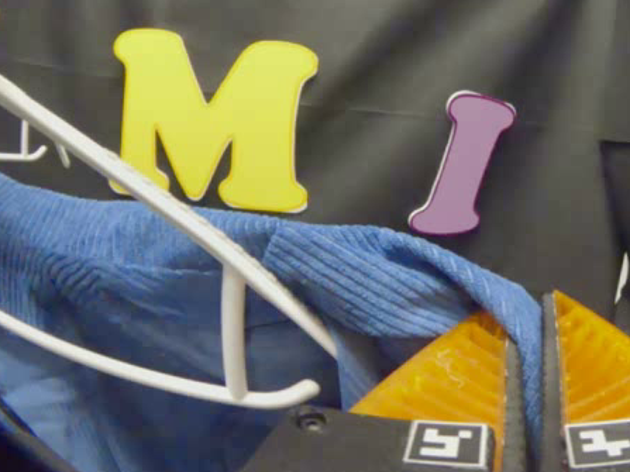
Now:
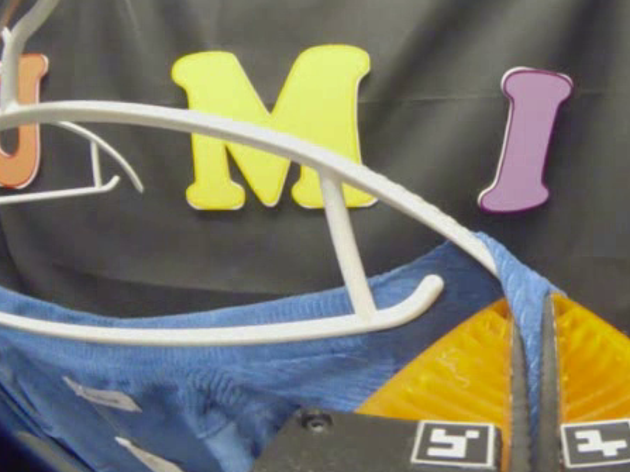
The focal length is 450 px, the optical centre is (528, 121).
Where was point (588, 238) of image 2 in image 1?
[515, 268]
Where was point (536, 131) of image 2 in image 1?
[474, 156]
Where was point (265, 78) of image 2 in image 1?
[208, 66]
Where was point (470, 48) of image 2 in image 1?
[418, 65]
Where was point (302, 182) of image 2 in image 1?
[230, 179]
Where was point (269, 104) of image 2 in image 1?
[208, 94]
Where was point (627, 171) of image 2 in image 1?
[557, 204]
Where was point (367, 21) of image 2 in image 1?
[321, 23]
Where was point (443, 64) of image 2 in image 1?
[389, 77]
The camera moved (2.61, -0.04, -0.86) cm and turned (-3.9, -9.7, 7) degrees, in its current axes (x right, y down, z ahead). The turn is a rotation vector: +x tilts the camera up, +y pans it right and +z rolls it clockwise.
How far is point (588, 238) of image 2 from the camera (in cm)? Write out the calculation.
Same point in image 1: (515, 268)
Lens distortion: too large to triangulate
Depth by eye ≈ 81.1 cm
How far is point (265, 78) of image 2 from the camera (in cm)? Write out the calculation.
Same point in image 1: (208, 66)
Lens distortion: too large to triangulate
Depth by eye ≈ 62.0 cm
